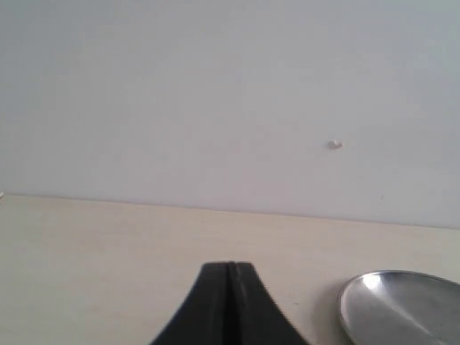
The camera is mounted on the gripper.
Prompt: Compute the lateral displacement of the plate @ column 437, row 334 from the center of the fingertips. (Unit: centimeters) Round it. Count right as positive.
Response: +22

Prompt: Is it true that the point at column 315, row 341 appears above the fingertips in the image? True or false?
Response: false

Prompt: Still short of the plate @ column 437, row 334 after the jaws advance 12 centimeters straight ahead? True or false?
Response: true

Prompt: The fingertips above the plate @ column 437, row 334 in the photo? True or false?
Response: true

